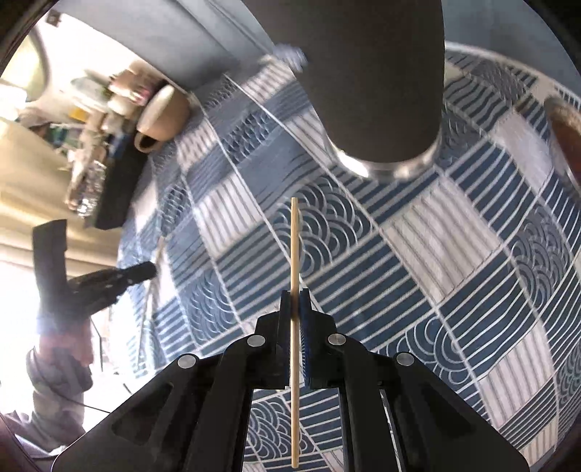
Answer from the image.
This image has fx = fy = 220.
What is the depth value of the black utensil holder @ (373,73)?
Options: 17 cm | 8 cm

8 cm

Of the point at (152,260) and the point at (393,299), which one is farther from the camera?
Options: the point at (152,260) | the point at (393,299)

the point at (152,260)

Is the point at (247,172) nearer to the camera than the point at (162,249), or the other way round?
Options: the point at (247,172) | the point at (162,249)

the point at (247,172)

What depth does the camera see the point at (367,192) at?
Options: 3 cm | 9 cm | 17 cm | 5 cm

17 cm

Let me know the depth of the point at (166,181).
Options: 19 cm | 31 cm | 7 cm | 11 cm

31 cm

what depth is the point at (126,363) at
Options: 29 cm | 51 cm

29 cm

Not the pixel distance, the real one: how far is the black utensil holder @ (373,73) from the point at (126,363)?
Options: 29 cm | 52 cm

52 cm

